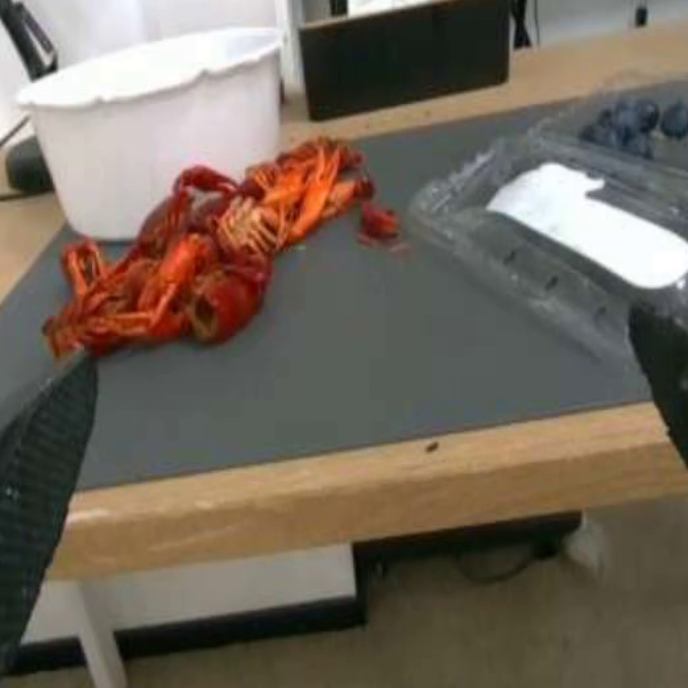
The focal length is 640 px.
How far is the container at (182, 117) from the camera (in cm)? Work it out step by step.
Physical size ≈ 18.7 cm
Edge pixels: (50, 173), (279, 77)
Size in pixels = √((279 − 50)² + (173 − 77)²) = 248 px
Depth = focal length × physical size / size in pixels = 640 × 18.7 / 248 = 48.3 cm
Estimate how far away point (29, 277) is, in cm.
47.8
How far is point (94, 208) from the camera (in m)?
0.495
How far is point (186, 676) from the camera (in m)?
1.149
